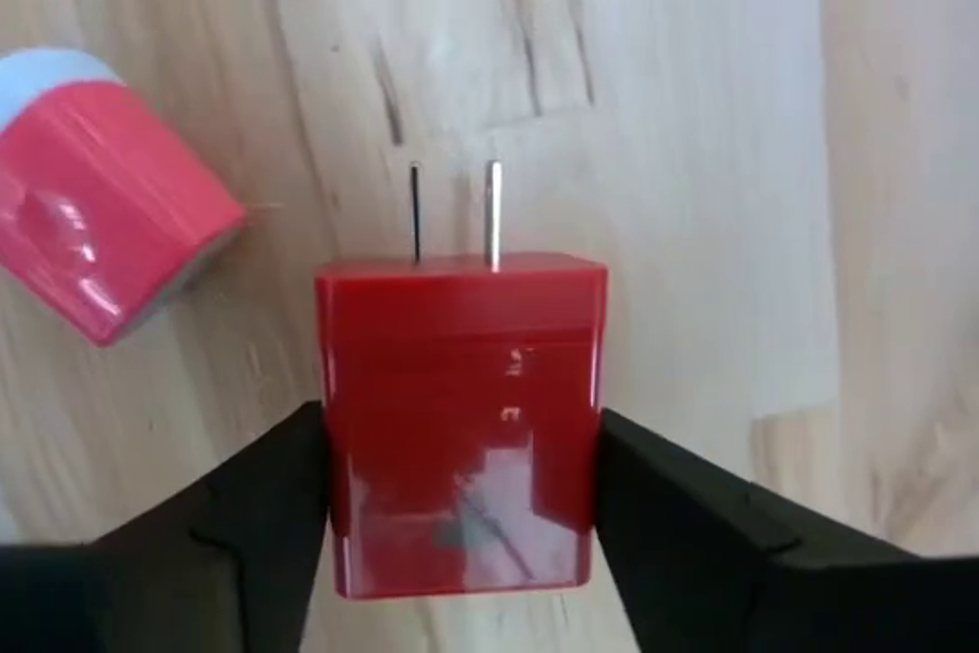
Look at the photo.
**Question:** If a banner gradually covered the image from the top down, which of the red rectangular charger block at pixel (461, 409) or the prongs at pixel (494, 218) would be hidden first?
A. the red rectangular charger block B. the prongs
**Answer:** B

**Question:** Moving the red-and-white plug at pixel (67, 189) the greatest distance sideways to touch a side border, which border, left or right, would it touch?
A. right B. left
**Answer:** A

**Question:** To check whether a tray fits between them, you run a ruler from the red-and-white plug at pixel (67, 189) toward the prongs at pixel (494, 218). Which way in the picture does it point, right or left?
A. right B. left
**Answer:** A

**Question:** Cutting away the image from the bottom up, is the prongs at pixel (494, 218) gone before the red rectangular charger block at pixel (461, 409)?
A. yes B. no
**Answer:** B

